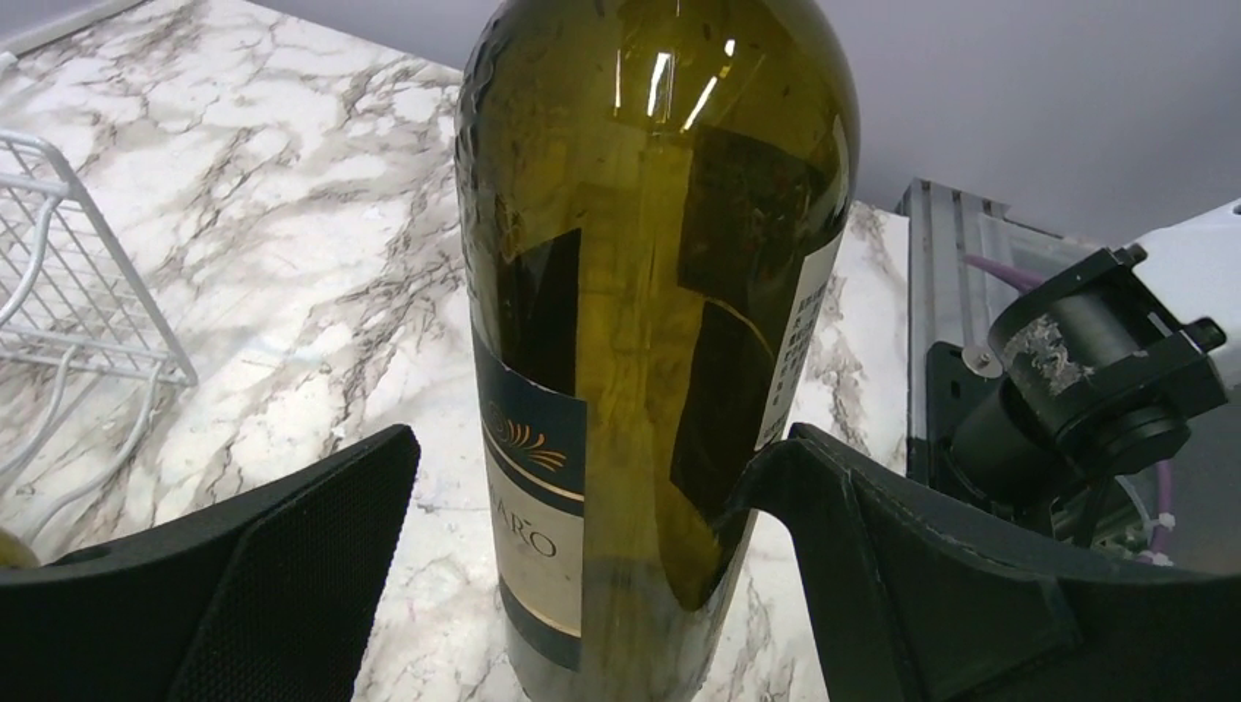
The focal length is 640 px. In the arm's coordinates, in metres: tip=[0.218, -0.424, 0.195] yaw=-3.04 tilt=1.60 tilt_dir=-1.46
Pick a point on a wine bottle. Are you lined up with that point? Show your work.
Wine bottle: at (657, 113)
Going straight down, the gripper lands at: (595, 438)
Offset right in the image: about -0.002 m
Offset up in the image: about -0.001 m
Image right, in the arm's axes = (cos(yaw), sin(yaw)) = (cos(-3.04), sin(-3.04)) = (-0.995, -0.101)
Image up, in the arm's axes = (-sin(yaw), cos(yaw)) = (0.101, -0.995)
Move = offset right * image right + offset up * image up = -0.002 * (-0.995, -0.101) + (-0.001) * (0.101, -0.995) = (0.002, 0.001) m
New position = tip + move = (0.218, -0.424) + (0.002, 0.001) = (0.220, -0.423) m
Length of the move = sqrt(0.002^2 + 0.001^2) = 0.002 m
Lined up (within 0.02 m)? 0.002 < 0.02, so yes
